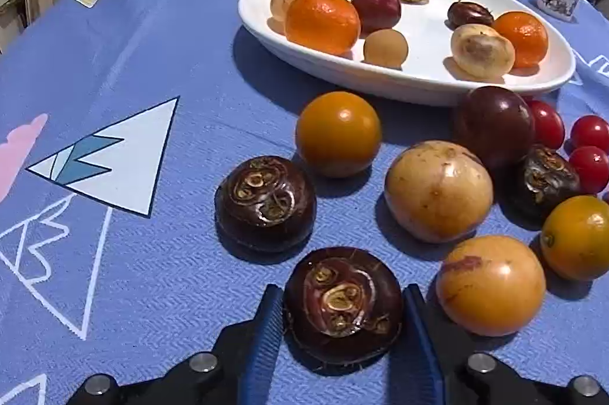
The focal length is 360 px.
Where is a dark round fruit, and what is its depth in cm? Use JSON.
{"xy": [341, 292], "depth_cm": 11.1}
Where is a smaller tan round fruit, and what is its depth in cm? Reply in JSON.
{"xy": [386, 47], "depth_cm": 19.5}
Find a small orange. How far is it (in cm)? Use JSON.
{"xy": [321, 20], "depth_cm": 18.6}
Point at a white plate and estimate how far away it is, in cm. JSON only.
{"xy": [422, 81], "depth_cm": 15.8}
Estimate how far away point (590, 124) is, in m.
0.18
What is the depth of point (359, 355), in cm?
10.7
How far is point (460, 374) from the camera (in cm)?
7.5
